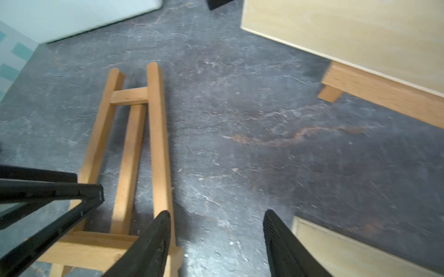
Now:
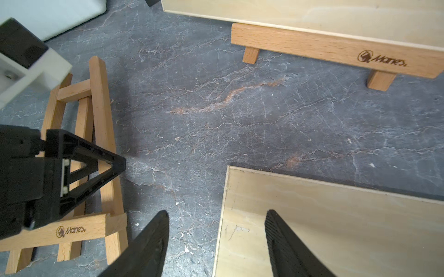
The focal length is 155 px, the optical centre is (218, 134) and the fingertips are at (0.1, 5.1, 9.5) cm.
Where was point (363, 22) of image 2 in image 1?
out of view
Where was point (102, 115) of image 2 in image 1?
[159, 131]
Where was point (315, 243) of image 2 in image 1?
out of view
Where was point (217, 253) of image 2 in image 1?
out of view
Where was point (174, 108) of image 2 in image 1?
[233, 134]
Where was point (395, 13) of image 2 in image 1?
out of view
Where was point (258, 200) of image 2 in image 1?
[331, 267]
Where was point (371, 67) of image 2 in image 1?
out of view
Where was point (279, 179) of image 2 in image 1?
[358, 248]
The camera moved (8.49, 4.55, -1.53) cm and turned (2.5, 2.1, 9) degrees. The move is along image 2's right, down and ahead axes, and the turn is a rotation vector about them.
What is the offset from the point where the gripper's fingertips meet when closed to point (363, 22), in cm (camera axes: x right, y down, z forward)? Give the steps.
In image 1: out of view, so can't triangulate
Depth by eye: about 14.8 cm
Right of the camera: about 14.0 cm
Down from the camera: about -10.0 cm
Offset = (right, down, depth) - fingertips = (14.0, -10.0, 14.8) - (0.1, 5.1, 9.5) = (13.9, -15.1, 5.3) cm
Is that point where the fingertips would close? no
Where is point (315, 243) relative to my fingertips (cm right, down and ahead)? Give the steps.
In image 1: out of view, so can't triangulate
Depth by eye: about 15.3 cm
Right of the camera: about 9.6 cm
Down from the camera: about 10.1 cm
Offset = (right, down, depth) - fingertips = (9.6, 10.1, 15.3) - (0.1, 5.1, 9.5) = (9.5, 5.0, 5.8) cm
Is that point where the fingertips would close? no
